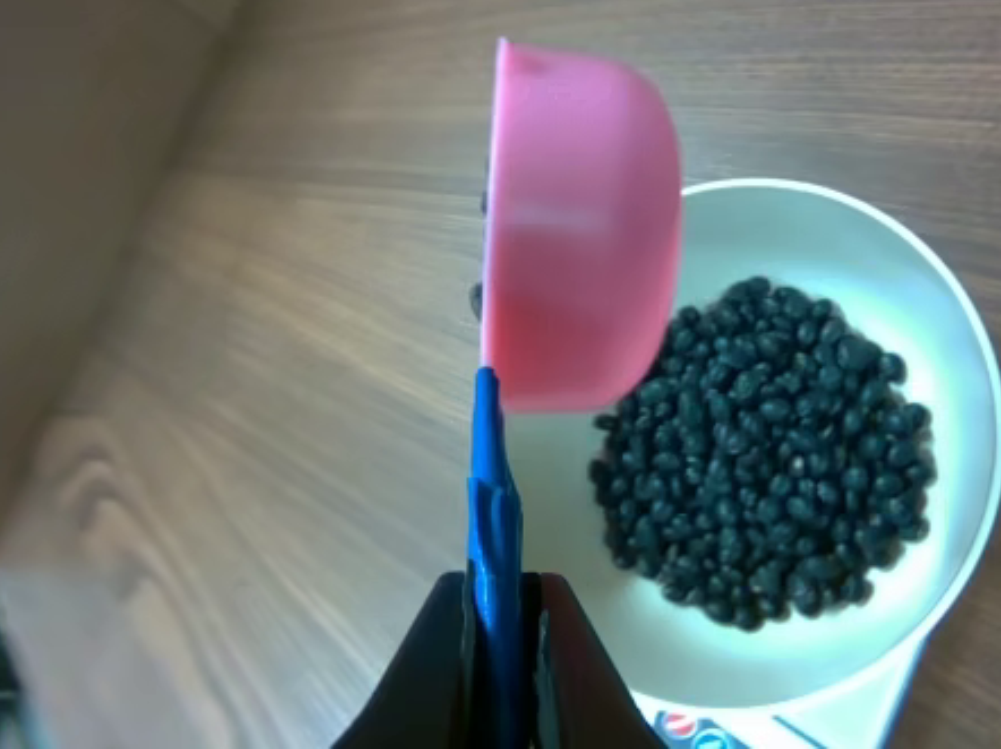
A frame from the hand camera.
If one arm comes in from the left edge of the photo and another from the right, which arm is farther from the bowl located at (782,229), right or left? left
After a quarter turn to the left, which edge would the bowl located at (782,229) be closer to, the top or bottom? top
